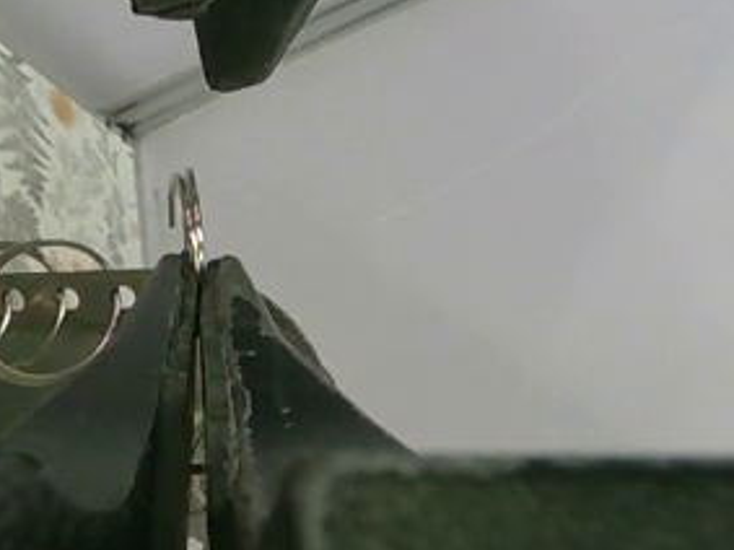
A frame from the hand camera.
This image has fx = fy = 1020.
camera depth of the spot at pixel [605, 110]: 35 inches
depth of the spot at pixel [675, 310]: 32 inches
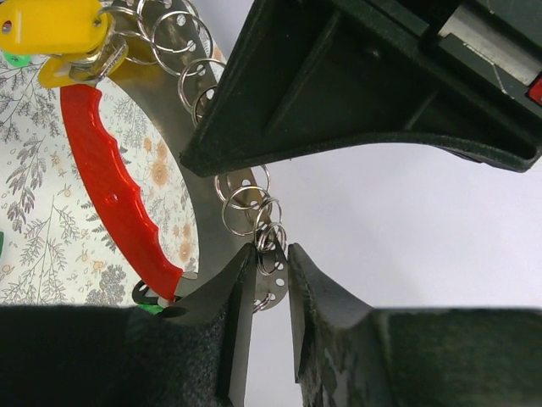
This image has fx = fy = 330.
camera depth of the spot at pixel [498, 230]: 26 inches
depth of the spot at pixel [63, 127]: 16 inches
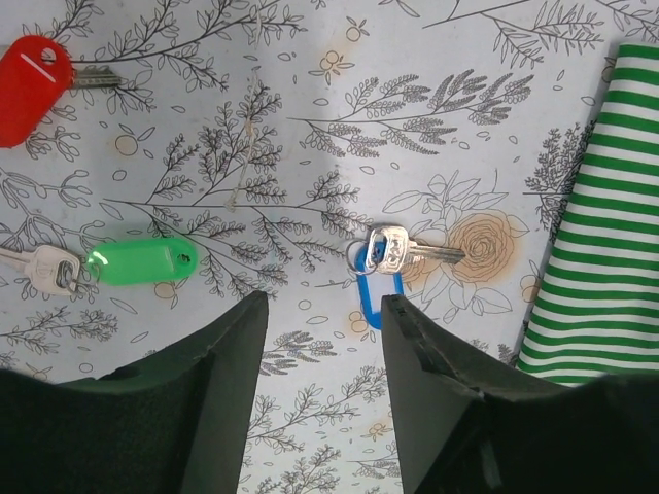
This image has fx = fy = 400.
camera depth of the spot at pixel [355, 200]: 8 inches
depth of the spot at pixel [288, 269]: 8 inches
